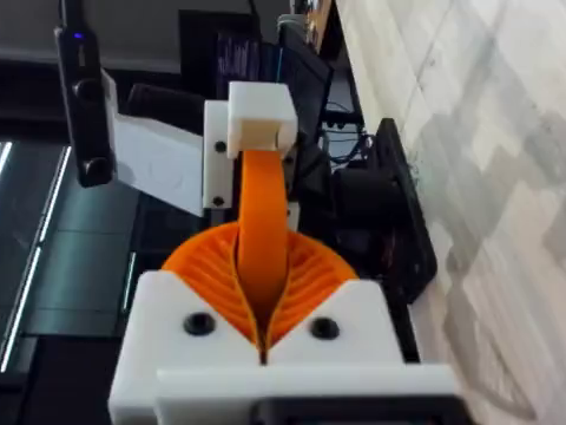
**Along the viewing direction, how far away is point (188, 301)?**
0.144 metres.

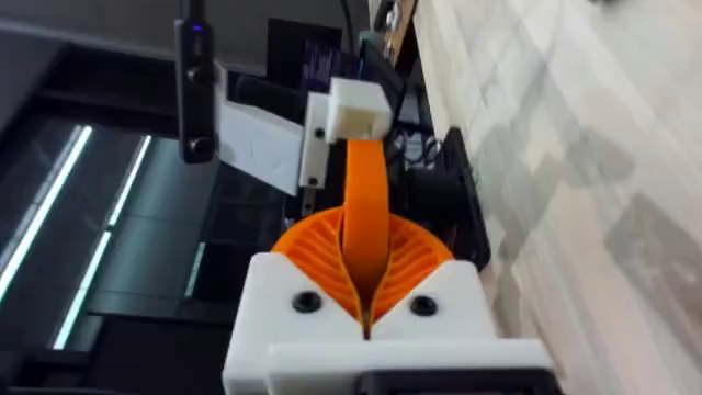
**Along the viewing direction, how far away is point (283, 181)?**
0.336 metres.

